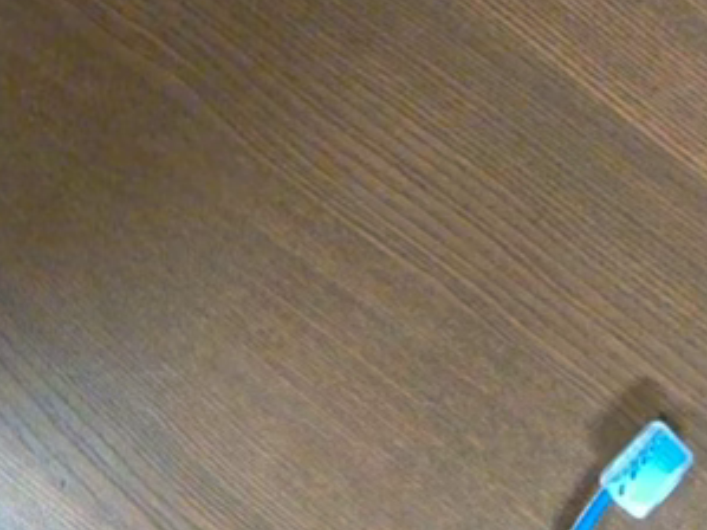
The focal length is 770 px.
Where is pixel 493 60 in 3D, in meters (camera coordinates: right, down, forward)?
(0.062, -0.089, 0.341)

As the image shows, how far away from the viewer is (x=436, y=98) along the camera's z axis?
0.344 metres

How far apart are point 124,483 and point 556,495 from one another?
0.194 m

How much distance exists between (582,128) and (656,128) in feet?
0.103

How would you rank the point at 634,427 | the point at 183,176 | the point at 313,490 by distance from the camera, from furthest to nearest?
the point at 183,176 → the point at 313,490 → the point at 634,427

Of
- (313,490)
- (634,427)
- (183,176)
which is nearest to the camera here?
(634,427)

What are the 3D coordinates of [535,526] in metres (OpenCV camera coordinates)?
(0.079, 0.113, 0.319)

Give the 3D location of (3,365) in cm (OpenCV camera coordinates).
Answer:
(-16.0, 4.7, 36.9)

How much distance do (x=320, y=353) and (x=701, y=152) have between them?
187mm

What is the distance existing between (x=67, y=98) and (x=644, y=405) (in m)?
0.295

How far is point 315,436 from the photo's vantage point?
13.37 inches

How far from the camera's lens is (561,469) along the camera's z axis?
31.9 cm

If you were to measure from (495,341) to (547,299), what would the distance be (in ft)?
0.096

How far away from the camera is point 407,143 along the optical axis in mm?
344

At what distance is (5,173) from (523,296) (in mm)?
245

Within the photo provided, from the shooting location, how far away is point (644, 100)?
327mm

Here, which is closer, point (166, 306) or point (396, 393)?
point (396, 393)

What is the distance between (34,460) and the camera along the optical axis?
14.26 inches

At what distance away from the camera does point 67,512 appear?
0.357 meters

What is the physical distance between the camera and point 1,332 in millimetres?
371

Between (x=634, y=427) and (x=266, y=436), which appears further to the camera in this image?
(x=266, y=436)

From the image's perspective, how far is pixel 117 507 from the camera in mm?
353
